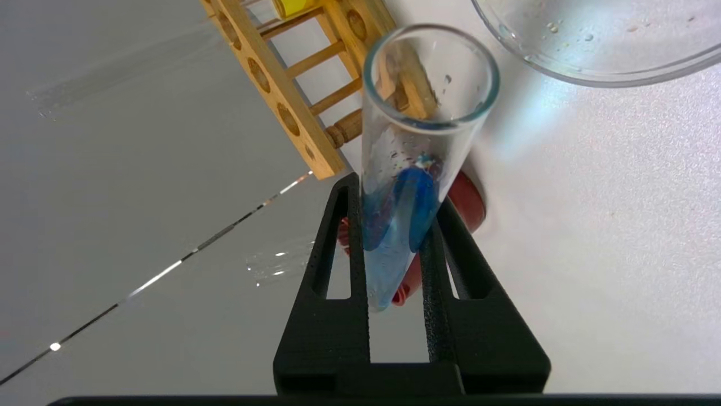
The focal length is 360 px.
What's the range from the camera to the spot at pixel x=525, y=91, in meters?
0.178 m.
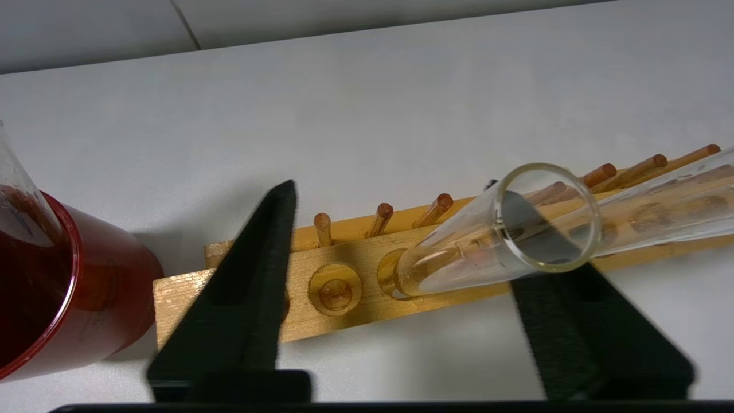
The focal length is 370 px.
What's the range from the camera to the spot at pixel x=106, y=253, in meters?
0.168 m.
